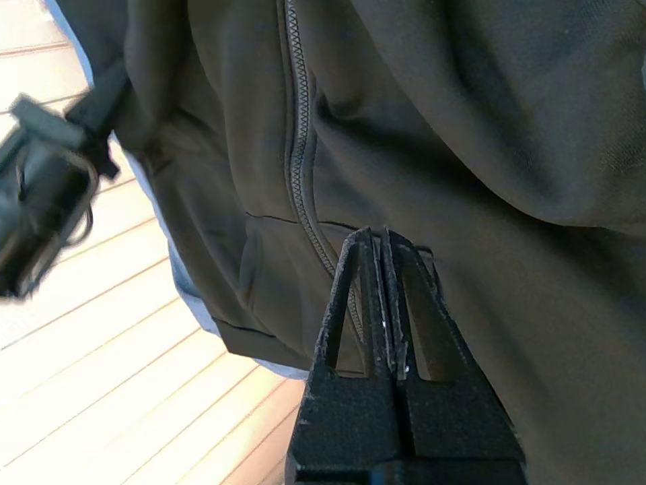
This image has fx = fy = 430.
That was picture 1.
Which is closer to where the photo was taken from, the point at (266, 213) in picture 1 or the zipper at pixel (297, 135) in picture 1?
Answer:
the zipper at pixel (297, 135) in picture 1
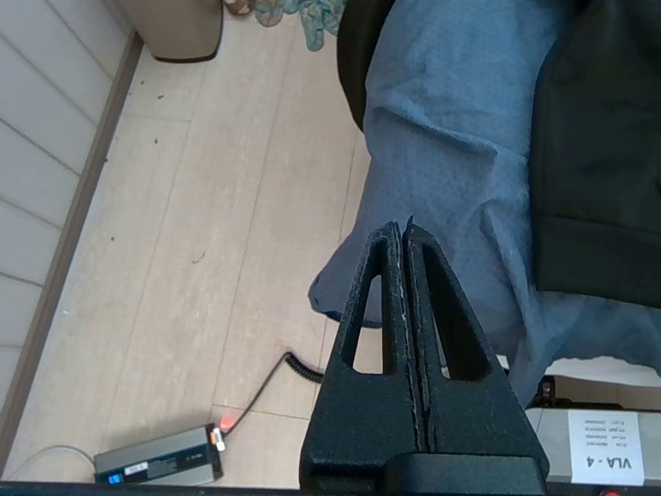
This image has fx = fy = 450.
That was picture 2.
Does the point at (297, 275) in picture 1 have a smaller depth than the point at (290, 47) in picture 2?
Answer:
yes
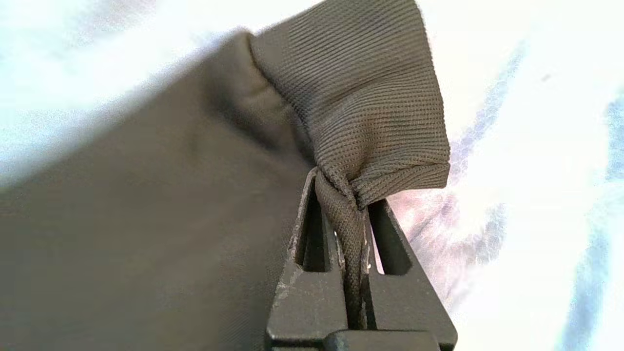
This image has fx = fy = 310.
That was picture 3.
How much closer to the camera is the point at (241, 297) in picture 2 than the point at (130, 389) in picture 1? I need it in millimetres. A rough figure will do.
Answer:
284 mm
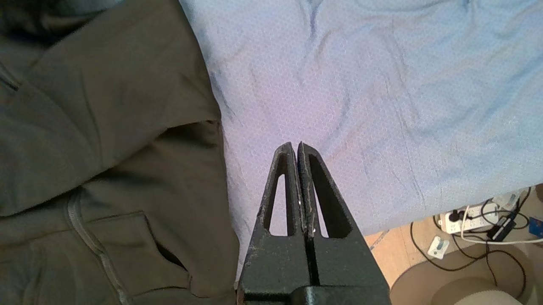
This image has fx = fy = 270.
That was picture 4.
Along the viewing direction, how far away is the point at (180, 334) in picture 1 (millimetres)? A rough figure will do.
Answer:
1100 mm
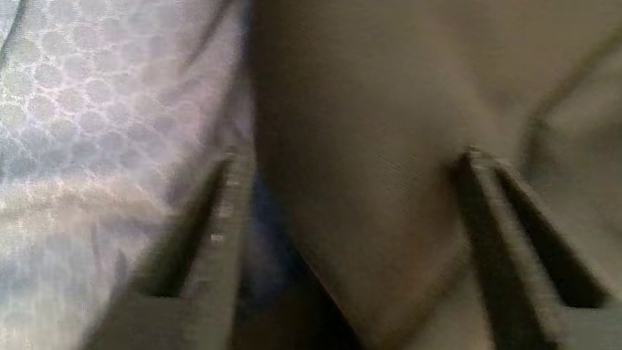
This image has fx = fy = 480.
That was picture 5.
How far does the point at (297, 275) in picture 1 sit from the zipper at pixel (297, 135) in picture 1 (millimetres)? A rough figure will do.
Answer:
131 mm
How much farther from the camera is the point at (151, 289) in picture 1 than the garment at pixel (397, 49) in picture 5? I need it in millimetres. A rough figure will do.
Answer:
960 mm
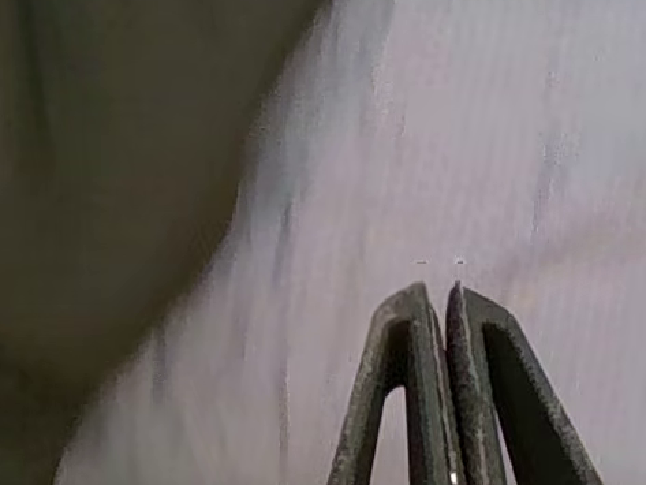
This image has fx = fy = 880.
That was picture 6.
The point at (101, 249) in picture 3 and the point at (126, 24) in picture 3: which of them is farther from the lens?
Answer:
the point at (126, 24) in picture 3
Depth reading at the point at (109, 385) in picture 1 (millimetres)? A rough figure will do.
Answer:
974 mm
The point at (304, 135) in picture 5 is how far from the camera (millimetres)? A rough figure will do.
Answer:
95 mm
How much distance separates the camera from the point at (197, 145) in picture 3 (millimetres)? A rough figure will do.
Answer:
159 mm
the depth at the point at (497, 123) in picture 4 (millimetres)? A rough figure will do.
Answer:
464 mm
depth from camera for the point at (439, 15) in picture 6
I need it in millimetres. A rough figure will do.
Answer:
391 mm
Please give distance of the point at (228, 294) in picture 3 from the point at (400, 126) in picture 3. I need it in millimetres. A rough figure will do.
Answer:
106 mm
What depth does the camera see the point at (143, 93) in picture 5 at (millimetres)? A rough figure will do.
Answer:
140 mm
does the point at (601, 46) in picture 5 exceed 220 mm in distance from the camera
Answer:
no
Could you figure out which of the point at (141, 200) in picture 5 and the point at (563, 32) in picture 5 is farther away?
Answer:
the point at (141, 200) in picture 5
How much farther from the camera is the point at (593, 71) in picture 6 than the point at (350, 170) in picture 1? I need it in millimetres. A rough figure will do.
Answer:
106 mm
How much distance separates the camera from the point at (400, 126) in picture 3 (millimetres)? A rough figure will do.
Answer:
115 mm
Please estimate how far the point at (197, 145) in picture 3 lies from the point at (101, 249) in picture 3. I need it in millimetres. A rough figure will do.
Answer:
66 mm
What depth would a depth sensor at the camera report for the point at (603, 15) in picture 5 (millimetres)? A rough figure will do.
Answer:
114 mm
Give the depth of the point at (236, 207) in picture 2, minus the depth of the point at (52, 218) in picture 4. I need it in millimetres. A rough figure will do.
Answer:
325 mm
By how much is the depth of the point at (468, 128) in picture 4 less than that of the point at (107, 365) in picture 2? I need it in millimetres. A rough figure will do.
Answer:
242 mm
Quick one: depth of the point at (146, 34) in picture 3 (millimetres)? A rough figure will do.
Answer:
177 mm
